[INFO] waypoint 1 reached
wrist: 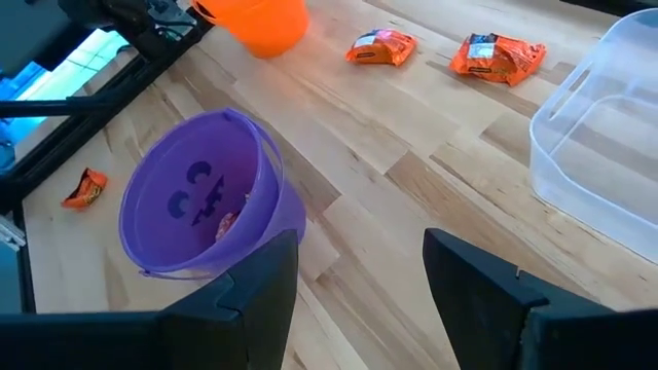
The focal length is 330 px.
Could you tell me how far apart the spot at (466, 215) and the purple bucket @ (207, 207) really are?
271 mm
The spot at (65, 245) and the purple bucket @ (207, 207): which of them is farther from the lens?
The spot at (65, 245)
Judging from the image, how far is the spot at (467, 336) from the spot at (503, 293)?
21 mm
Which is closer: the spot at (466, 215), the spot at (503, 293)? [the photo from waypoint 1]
The spot at (503, 293)
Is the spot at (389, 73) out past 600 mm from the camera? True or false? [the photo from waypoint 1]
False
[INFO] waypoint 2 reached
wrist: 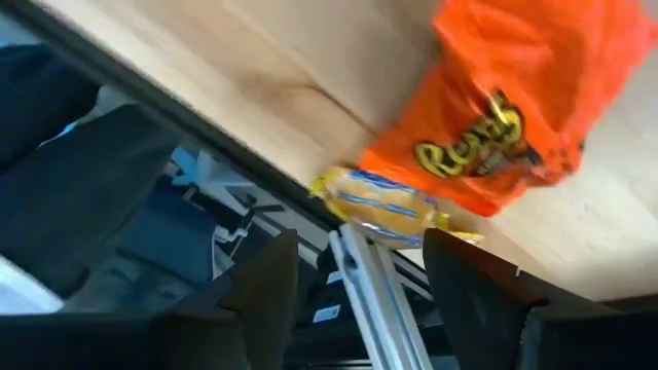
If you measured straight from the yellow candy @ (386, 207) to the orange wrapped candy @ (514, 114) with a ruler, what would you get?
66 mm
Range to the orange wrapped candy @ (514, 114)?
78 mm
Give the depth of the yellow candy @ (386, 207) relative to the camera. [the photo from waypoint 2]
135 mm
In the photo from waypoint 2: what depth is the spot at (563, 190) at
112 mm
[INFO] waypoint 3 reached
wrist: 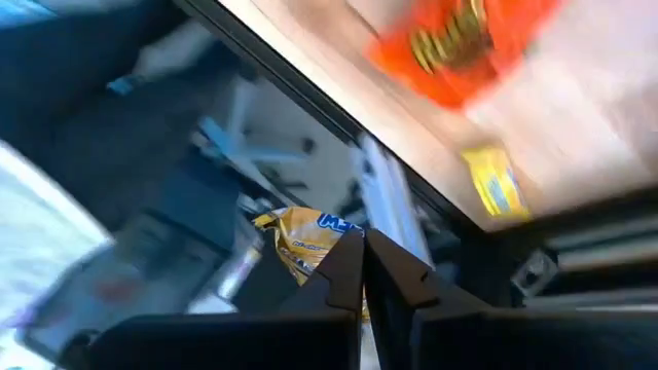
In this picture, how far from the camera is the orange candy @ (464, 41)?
129 mm
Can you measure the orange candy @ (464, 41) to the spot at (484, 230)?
131 mm
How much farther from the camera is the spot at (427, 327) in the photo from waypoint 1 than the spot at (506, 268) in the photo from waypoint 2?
197 mm
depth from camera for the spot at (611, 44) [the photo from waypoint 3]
121 mm
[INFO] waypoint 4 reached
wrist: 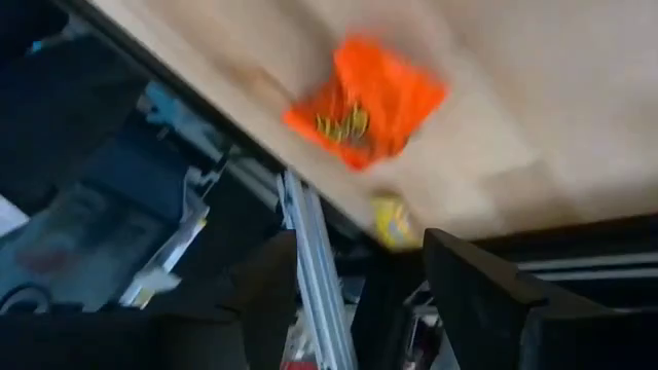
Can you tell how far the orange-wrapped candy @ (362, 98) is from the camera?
128 mm
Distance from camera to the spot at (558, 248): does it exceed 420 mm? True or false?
False
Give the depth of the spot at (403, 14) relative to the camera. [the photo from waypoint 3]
140 mm
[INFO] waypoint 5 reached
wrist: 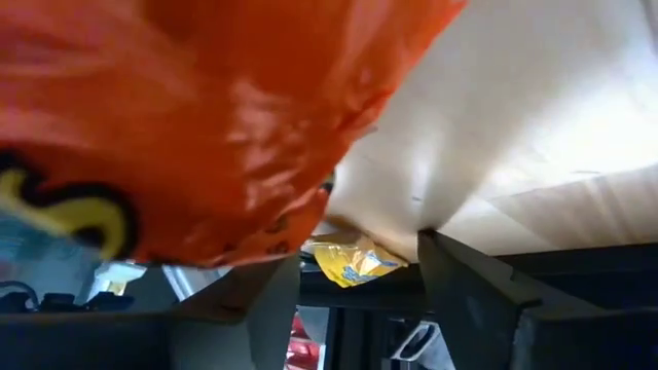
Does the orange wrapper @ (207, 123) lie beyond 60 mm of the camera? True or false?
False
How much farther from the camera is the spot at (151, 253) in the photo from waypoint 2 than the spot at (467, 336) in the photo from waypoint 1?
1022 mm
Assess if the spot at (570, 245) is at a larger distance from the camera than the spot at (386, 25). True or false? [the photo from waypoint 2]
True
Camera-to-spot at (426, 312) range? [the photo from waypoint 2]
187 mm
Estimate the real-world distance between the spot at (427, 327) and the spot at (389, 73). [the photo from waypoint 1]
285 mm
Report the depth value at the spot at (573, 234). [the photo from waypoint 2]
126 mm
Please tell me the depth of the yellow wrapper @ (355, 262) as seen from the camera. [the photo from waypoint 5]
115 mm
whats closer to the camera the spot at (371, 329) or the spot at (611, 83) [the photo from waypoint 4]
The spot at (611, 83)
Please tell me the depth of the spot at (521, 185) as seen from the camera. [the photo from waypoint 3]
185 mm
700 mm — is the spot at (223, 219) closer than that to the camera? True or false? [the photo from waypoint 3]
False
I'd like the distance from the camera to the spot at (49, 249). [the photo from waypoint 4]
1165 mm
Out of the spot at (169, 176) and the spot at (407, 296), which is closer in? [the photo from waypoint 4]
The spot at (407, 296)
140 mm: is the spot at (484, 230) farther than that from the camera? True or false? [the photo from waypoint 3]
True
